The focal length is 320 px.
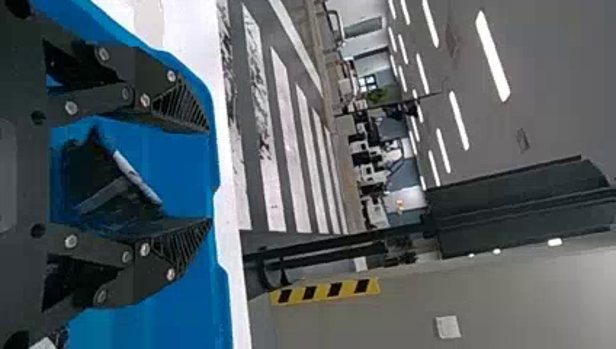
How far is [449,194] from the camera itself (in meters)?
1.504

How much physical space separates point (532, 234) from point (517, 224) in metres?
0.084

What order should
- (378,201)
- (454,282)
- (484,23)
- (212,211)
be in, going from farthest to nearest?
(378,201), (484,23), (454,282), (212,211)

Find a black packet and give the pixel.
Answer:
(109,181)

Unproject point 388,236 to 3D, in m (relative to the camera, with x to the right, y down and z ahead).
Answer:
(0.348, 0.291, 1.452)

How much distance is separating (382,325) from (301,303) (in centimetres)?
57.0

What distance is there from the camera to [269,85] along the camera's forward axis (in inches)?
131.87

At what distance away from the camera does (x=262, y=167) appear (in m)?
2.686

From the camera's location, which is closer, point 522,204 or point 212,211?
point 212,211

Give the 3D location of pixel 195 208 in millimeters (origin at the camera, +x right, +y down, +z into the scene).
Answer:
(-119, 36, 319)

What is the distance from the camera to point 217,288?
0.983ft

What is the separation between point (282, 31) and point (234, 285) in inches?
179.61

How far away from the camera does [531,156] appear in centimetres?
373.9

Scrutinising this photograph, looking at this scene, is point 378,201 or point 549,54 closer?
point 549,54

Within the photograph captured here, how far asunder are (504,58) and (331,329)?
374.7cm

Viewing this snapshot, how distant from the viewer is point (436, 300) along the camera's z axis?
2.005 m

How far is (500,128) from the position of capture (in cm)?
444.2

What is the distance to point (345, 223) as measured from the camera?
20.560 ft
